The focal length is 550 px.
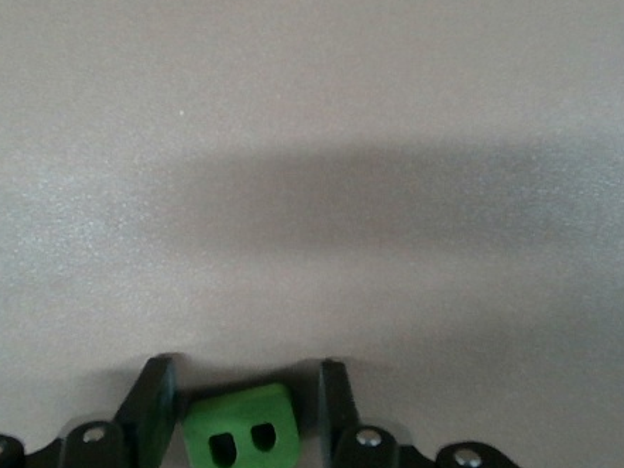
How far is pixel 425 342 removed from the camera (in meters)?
0.164

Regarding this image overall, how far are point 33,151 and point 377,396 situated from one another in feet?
0.404

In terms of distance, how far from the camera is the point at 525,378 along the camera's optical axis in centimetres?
16.6

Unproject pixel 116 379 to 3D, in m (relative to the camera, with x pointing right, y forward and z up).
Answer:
(-0.057, 0.159, -0.042)

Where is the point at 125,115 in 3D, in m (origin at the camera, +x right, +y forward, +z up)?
(-0.055, 0.156, 0.035)

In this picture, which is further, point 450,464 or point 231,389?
point 231,389

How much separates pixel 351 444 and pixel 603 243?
0.327 ft

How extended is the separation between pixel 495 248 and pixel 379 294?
3.7cm

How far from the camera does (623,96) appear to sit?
6.47 inches

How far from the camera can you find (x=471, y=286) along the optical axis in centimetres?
16.4

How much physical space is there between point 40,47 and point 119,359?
0.311 ft

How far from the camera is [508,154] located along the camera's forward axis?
163 millimetres

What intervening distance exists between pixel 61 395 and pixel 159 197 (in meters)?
0.064

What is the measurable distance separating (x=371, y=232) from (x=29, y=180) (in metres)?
0.101

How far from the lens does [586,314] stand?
166 mm

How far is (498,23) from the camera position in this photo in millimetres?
161

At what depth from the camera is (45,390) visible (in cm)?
15.8

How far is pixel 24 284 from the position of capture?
156 millimetres

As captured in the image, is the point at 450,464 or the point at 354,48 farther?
the point at 354,48

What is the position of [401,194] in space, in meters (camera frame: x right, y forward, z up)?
(0.026, 0.161, 0.012)
